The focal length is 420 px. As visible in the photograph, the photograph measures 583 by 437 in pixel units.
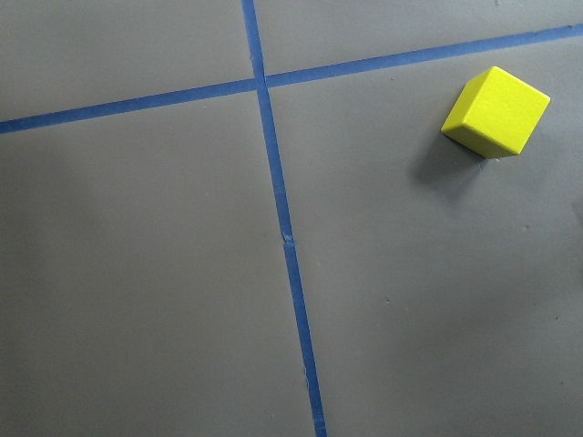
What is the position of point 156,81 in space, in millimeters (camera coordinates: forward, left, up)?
(354, 113, 116)

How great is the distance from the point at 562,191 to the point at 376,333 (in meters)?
0.203

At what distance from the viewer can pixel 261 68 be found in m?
0.355

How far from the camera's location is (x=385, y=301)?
14.59 inches

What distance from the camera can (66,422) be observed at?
37.3cm

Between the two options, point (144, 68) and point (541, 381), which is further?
point (541, 381)

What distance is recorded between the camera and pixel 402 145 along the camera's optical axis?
14.20 inches

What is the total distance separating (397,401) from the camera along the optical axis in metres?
0.377

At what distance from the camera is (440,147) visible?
36.1 centimetres

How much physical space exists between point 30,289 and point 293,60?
299 millimetres

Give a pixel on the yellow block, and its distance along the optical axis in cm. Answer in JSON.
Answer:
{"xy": [495, 112], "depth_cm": 31.2}

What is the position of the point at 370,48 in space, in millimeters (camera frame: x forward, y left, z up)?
(355, -66, 144)

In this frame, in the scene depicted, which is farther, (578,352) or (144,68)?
(578,352)

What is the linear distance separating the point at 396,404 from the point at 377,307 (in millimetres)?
91

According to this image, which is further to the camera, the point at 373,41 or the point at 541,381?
the point at 541,381

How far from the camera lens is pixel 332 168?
0.361 metres

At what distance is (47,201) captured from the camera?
1.180 feet

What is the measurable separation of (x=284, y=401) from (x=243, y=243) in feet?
0.479
